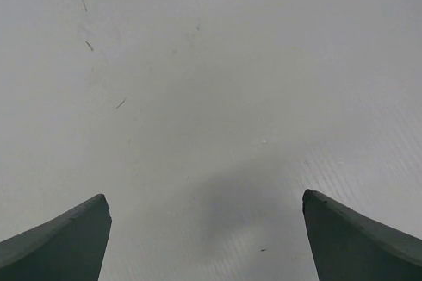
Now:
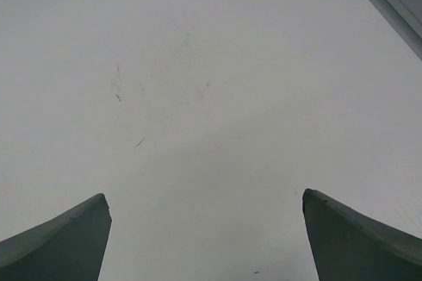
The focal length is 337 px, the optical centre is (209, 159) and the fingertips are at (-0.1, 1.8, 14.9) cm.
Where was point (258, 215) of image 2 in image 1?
[258, 192]
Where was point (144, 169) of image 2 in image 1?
[129, 135]
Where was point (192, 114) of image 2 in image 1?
[181, 67]
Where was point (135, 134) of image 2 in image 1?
[115, 94]
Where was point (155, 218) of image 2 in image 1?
[147, 192]
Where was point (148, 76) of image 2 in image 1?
[124, 17]
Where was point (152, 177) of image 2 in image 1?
[140, 145]
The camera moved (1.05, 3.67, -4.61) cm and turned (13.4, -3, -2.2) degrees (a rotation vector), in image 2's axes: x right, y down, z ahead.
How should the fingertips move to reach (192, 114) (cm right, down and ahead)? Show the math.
In image 1: (181, 67)
Lens distortion: small
Corrected for the turn = (181, 67) rotated by (-13.4, 3, 2.2) degrees = (201, 148)
Shift in y = 148 - 114 = 34 px
Pixels from centre = 148 - 159 = -11 px
Depth = (focal length * move down - pixels from centre * move ahead) / shift = (337 * 3.67 - (-11) * (-4.61)) / 34 = (1236.79 - 50.71) / 34 = 1186.08 / 34 = 34.9 cm
Right of the camera = (x - centre x) * depth / focal length = (192 - 209) * 34.9 / 337 = -1.8 cm
Down from the camera = (y - centre y) * depth / focal length = (114 - 159) * 34.9 / 337 = -4.7 cm
From the fingertips = (right, down, depth) - fingertips = (-1.8, -4.7, 34.9) - (-0.1, 1.8, 14.9) = (-1.7, -6.5, 20.0) cm
Between the fingers? no
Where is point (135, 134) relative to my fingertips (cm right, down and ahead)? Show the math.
In image 1: (115, 94)
Lens distortion: small
Corrected for the turn = (115, 94) rotated by (-13.4, 3, 2.2) degrees = (136, 171)
Shift in y = 171 - 134 = 37 px
Pixels from centre = 171 - 159 = 12 px
Depth = (focal length * move down - pixels from centre * move ahead) / shift = (337 * 3.67 - 12 * (-4.61)) / 37 = (1236.79 - (-55.32)) / 37 = 1292.11 / 37 = 34.9 cm
Right of the camera = (x - centre x) * depth / focal length = (135 - 209) * 34.9 / 337 = -7.7 cm
Down from the camera = (y - centre y) * depth / focal length = (134 - 159) * 34.9 / 337 = -2.6 cm
From the fingertips = (right, down, depth) - fingertips = (-7.7, -2.6, 34.9) - (-0.1, 1.8, 14.9) = (-7.6, -4.4, 20.0) cm
Between the fingers? no
